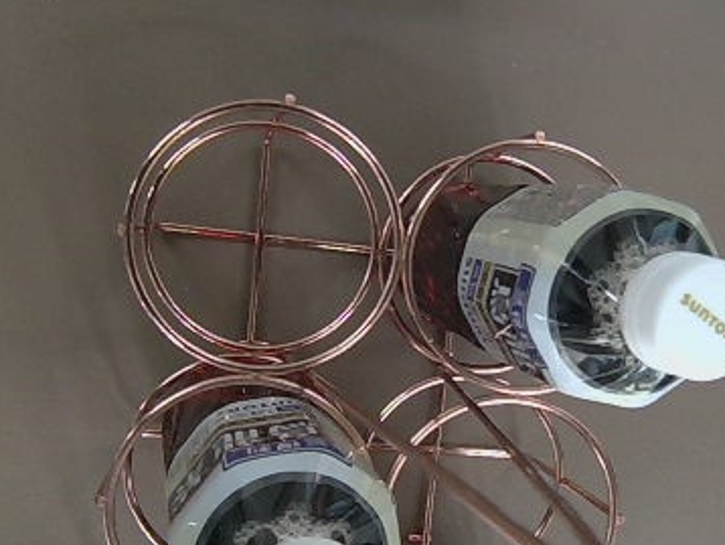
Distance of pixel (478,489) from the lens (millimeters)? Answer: approximately 434 millimeters
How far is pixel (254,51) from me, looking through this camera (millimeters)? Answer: approximately 414 millimeters
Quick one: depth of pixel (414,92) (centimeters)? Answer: approximately 42.4 centimeters
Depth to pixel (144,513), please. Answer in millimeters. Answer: approximately 413 millimeters
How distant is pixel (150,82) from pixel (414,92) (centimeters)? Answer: approximately 11.1 centimeters
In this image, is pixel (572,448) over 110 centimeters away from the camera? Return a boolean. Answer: false
